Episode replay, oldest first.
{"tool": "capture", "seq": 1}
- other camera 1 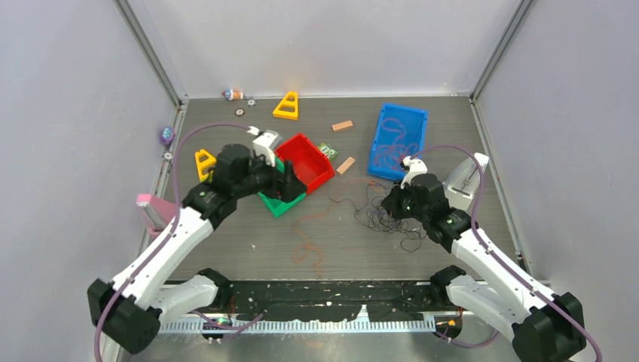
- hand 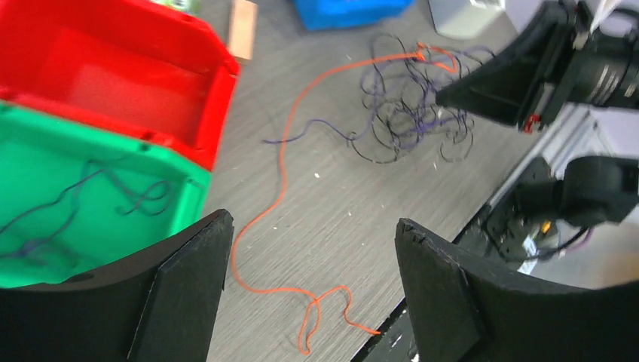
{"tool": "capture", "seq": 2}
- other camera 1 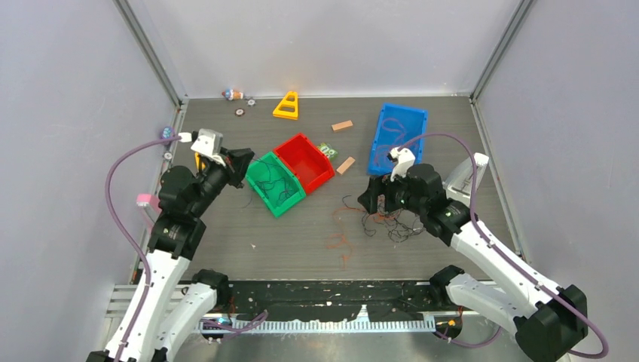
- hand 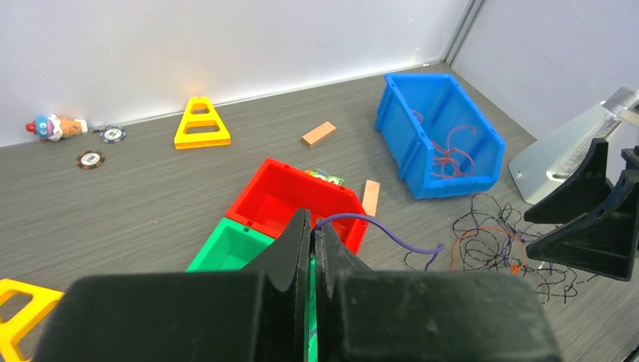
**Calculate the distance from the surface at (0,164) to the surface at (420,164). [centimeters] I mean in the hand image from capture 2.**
Around 66.6 cm

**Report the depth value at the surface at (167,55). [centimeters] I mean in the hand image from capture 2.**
Around 56.5 cm

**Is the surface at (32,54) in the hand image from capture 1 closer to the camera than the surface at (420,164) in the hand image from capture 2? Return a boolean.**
True

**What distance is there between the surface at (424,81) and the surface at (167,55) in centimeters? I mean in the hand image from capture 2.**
Around 48.5 cm

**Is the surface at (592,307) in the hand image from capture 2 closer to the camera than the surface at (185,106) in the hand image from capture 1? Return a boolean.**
False

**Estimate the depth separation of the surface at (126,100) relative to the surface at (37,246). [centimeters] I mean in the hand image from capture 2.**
Around 15.0 cm

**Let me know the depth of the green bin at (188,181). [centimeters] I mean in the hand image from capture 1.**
Around 29.2 cm

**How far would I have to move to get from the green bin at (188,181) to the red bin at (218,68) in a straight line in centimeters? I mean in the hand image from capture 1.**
Around 11.8 cm

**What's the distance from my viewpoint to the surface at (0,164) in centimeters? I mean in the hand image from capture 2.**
Around 50.2 cm

